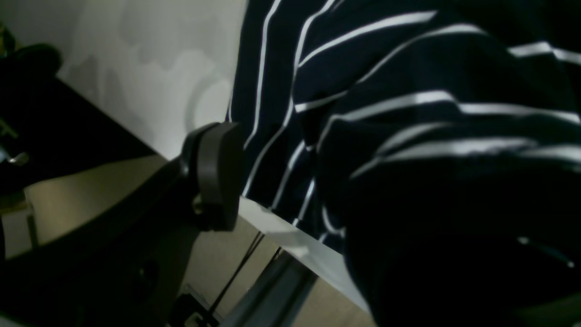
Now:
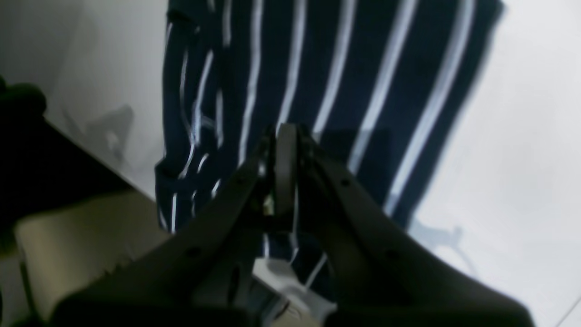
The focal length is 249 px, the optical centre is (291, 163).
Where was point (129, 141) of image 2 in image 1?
[159, 106]
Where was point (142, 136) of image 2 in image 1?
[175, 100]
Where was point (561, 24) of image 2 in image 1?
out of view
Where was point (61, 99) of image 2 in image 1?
[79, 53]
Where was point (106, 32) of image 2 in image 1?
out of view
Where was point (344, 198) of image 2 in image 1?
on the gripper
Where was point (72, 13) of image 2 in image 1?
out of view
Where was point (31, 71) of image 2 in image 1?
[44, 19]
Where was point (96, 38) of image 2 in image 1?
out of view
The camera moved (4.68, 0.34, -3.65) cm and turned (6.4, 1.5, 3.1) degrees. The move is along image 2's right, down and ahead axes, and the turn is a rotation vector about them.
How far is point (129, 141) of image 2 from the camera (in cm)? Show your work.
In image 1: (159, 106)
Lens distortion: small
Corrected for the turn = (159, 106) rotated by (-6.4, -1.5, -3.1) degrees = (151, 141)
Disparity in x = 151 - 129 = 22 px
Pixels from centre = 151 - 291 = -140 px
Depth = (focal length · move right - pixels from centre · move ahead) / disparity = (249 · 4.68 - (-140) · (-3.65)) / 22 = (1165.32 - 511) / 22 = 654.32 / 22 = 29.7 cm
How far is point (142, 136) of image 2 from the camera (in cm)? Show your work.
In image 1: (175, 100)
Lens distortion: small
Corrected for the turn = (175, 100) rotated by (-6.4, -1.5, -3.1) degrees = (167, 135)
Disparity in x = 167 - 142 = 25 px
Pixels from centre = 167 - 291 = -124 px
Depth = (focal length · move right - pixels from centre · move ahead) / disparity = (249 · 4.68 - (-124) · (-3.65)) / 25 = (1165.32 - 452.6) / 25 = 712.72 / 25 = 28.5 cm
